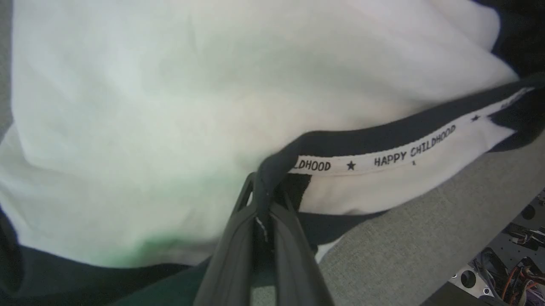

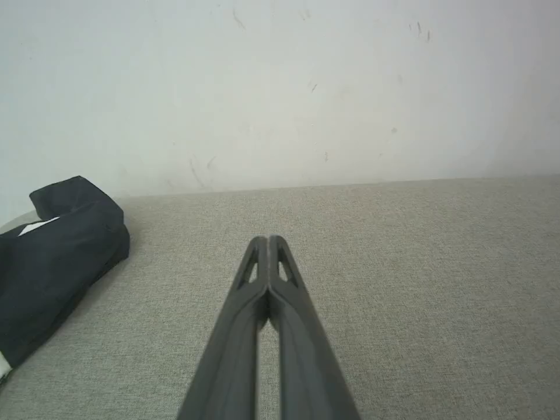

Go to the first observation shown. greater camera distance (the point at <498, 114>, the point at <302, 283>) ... point at <498, 114>
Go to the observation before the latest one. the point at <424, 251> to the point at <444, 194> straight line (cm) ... 4.0
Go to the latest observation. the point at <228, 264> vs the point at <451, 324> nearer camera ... point at <451, 324>
